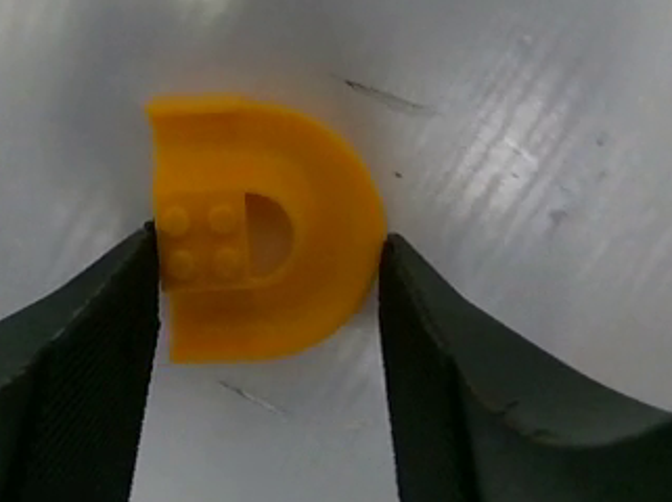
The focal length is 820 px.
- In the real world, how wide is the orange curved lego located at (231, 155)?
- 4 centimeters
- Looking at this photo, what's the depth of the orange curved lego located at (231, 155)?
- 14 centimeters
